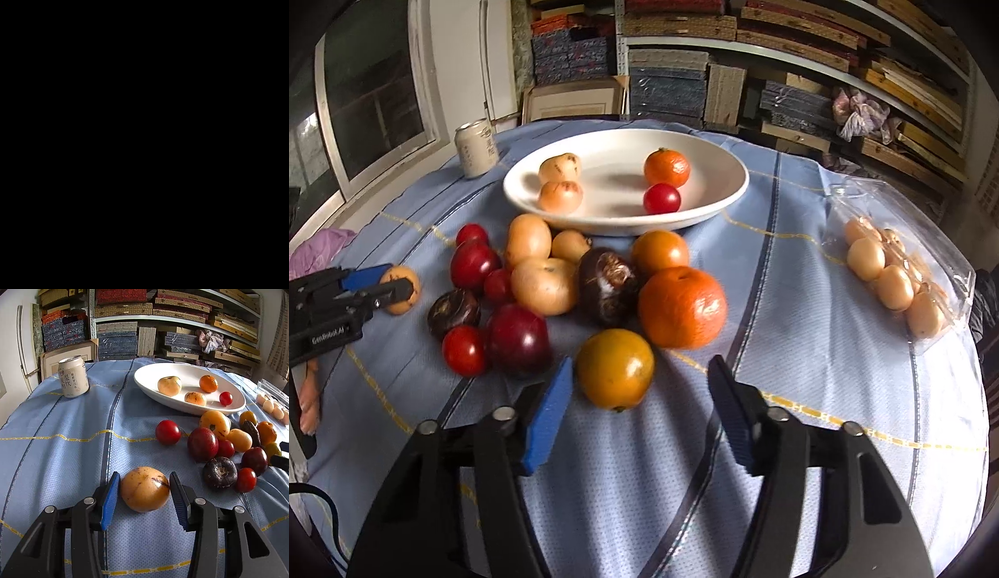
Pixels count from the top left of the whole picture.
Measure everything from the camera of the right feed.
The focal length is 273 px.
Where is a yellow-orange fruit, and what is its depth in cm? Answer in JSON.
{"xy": [615, 374], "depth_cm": 11.5}
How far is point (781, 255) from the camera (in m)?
0.21
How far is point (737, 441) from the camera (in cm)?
7.5
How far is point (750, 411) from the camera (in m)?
0.07
